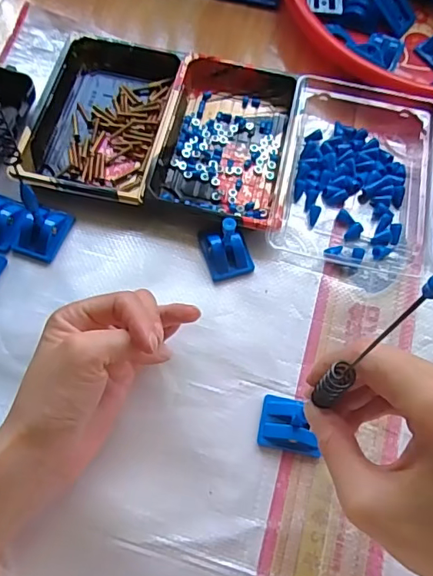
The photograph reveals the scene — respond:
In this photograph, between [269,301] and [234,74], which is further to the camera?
[234,74]

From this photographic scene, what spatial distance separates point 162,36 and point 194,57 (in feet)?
0.349

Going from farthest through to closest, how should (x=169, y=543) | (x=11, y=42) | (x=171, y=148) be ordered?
1. (x=11, y=42)
2. (x=171, y=148)
3. (x=169, y=543)

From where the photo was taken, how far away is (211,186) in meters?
0.426

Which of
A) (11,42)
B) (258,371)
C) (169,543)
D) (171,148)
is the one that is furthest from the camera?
(11,42)

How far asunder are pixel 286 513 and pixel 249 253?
0.616 ft

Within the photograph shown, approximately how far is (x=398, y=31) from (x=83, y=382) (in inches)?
18.29

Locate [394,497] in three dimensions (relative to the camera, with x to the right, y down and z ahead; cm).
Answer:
(7.6, 8.9, 21.5)

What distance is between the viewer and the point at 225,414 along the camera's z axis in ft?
1.146

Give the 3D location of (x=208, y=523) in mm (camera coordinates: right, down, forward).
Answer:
(-5, 148, 318)

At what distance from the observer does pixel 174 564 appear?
0.305 metres

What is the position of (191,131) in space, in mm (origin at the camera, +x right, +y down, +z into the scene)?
(-21, -135, 445)

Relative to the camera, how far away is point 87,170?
1.410 feet

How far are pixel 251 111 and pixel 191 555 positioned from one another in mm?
361

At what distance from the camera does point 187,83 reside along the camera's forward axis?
18.30 inches

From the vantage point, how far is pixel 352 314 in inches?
15.09

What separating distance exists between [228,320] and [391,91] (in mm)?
259

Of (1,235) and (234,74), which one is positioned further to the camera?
(234,74)

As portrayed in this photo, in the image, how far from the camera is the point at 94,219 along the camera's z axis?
1.360ft

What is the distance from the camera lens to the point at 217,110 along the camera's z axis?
1.507ft

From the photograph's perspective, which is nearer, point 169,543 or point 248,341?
point 169,543

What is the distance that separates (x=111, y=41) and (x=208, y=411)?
344mm

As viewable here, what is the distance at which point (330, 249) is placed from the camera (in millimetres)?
405
